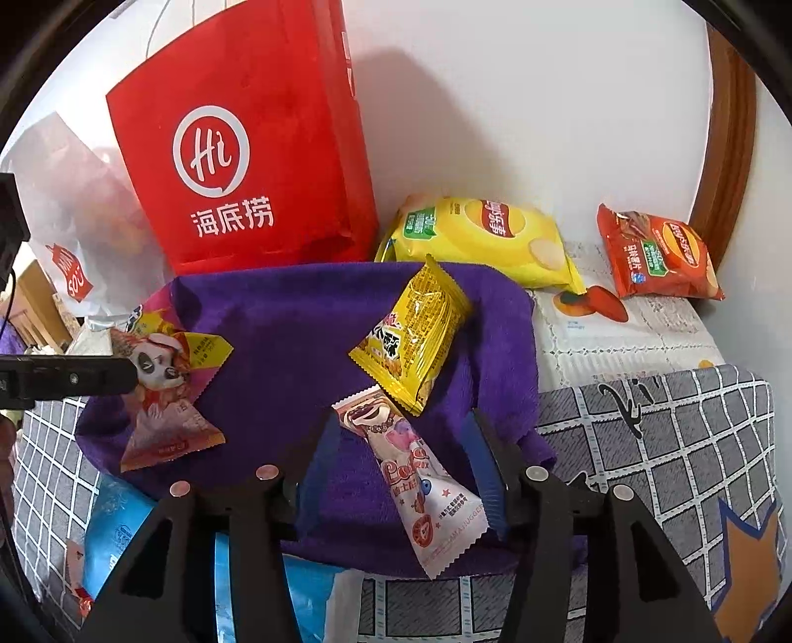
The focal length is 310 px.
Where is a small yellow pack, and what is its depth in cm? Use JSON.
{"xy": [416, 337], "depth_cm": 17.8}
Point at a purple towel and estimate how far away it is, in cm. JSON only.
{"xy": [277, 337], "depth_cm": 23.6}
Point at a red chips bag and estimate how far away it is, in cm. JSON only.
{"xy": [654, 257], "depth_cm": 23.5}
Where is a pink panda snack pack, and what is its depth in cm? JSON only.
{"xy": [164, 396], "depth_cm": 13.7}
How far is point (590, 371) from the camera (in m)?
0.190
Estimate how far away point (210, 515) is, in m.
0.057
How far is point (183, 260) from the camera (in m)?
0.260
